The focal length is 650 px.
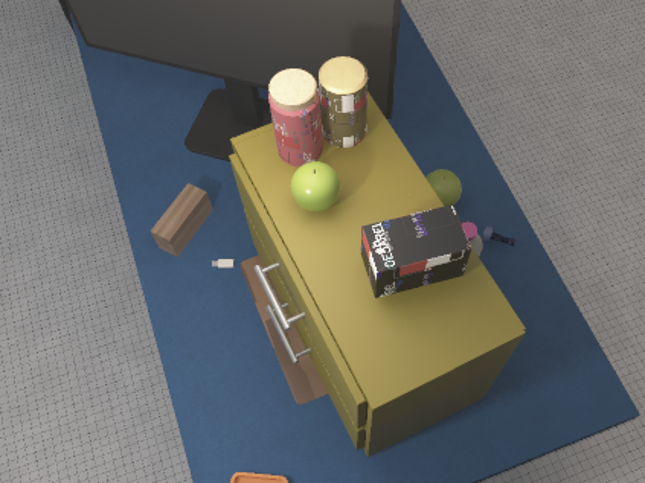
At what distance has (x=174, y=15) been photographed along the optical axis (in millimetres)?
1151

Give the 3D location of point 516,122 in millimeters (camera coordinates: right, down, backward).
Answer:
(642, -393, -2141)

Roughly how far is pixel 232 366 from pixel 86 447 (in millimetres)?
780

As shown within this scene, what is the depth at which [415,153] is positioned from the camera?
4.375 ft

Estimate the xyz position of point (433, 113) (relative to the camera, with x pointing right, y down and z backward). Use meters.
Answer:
(0.237, -0.270, -1.382)

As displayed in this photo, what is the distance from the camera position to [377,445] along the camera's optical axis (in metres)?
0.986

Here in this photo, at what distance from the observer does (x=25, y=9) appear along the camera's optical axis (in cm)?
247.8

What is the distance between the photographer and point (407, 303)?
2.761 feet

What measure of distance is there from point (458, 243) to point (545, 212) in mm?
1281

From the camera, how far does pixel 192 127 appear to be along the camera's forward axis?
137.5cm

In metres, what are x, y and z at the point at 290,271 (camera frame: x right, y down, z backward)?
(-0.043, 0.042, -0.887)

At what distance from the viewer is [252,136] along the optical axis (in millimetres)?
987

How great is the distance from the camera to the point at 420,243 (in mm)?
800

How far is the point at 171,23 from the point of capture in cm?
117.0

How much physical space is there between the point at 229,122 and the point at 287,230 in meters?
0.546
